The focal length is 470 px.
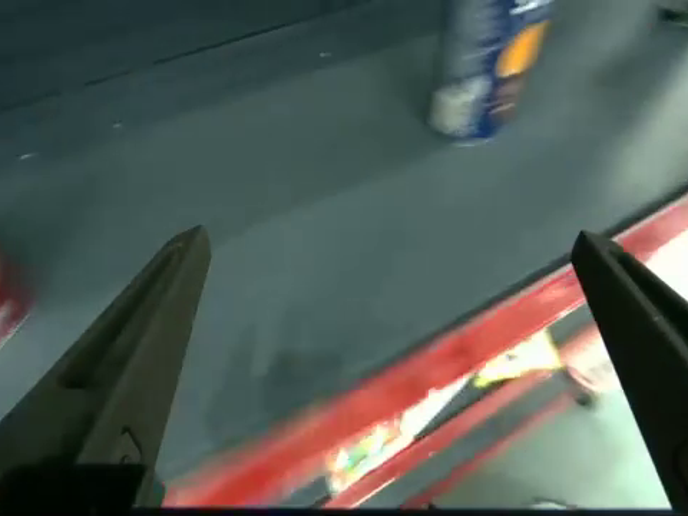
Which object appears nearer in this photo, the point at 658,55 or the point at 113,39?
the point at 113,39

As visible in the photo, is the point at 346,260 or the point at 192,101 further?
the point at 192,101

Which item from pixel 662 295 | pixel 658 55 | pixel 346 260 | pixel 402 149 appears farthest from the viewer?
pixel 658 55

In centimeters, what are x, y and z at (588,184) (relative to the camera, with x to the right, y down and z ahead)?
(19.1, -5.7, 36.1)

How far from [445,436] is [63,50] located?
0.609 m

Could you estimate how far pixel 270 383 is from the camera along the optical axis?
27.3cm

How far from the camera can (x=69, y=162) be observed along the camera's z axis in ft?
1.230

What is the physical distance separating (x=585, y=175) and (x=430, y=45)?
21.0cm

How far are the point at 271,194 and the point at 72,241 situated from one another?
5.53 inches

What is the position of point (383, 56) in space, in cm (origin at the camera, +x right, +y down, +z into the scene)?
(3.9, -19.7, 46.2)

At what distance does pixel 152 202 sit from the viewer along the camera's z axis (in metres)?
0.350

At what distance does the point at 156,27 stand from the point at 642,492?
1.310 meters

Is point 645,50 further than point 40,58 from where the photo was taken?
Yes

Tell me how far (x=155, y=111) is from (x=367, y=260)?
22.4 centimetres

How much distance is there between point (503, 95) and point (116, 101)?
0.301m

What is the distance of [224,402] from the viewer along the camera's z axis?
0.267m

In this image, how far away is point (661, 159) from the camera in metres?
0.375

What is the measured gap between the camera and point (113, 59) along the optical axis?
0.353m

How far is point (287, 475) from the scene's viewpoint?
24.9 cm

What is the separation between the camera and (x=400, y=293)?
308 mm

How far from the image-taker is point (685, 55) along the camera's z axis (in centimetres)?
47.2

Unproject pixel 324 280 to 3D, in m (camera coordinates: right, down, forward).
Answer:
(-0.012, 0.015, 0.313)

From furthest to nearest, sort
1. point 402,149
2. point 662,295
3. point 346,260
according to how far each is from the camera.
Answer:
point 402,149 → point 346,260 → point 662,295
